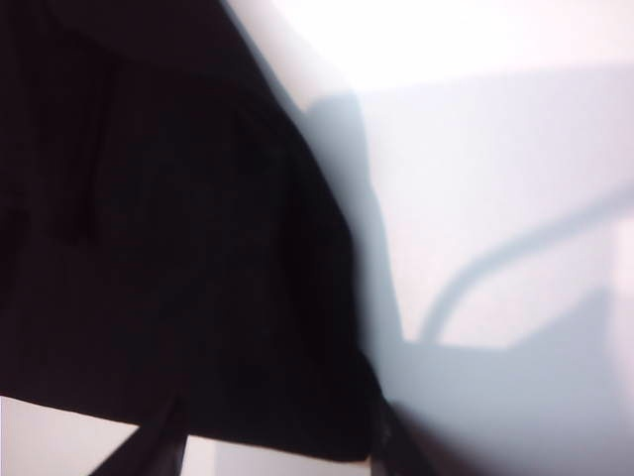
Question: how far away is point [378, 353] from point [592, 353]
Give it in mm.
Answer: 47 mm

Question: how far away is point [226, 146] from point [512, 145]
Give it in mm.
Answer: 79 mm

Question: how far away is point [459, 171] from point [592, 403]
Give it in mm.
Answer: 52 mm

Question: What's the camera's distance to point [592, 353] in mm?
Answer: 86 mm

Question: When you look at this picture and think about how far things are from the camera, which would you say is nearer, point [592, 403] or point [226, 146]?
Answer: point [592, 403]

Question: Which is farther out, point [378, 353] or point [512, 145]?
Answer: point [378, 353]

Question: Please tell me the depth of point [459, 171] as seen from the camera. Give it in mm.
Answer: 97 mm

